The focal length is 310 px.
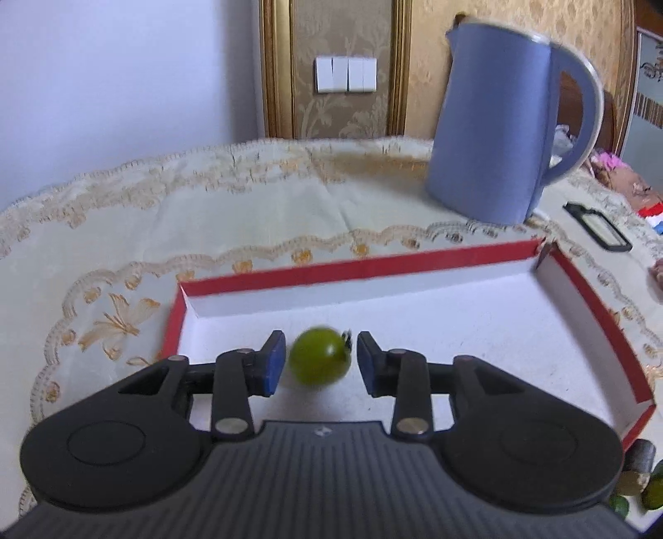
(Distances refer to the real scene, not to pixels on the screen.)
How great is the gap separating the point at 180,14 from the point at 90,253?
646 mm

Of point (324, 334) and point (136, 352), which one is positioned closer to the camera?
point (324, 334)

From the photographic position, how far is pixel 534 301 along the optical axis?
22.2 cm

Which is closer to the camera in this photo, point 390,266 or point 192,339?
point 192,339

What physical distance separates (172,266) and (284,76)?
57.7 centimetres

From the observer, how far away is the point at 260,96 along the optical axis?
0.672 m

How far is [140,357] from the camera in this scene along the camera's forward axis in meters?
0.182

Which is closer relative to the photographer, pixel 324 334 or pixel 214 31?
pixel 324 334

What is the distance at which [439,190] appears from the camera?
35.0cm

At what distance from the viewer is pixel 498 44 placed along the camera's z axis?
0.698 feet

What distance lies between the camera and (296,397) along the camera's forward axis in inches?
6.64

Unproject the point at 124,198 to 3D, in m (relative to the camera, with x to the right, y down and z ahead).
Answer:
(-0.275, -0.088, 0.361)

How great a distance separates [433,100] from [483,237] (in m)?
0.786

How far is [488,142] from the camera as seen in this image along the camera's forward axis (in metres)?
0.273

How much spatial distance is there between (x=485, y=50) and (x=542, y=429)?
1.080 feet

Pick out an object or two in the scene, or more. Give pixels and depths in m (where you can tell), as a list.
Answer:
- tomato (320, 360): 0.141 m
- tray (596, 307)

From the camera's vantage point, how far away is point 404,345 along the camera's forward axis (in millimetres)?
196

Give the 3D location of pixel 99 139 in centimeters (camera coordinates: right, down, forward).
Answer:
(-58.3, -32.0, 60.5)
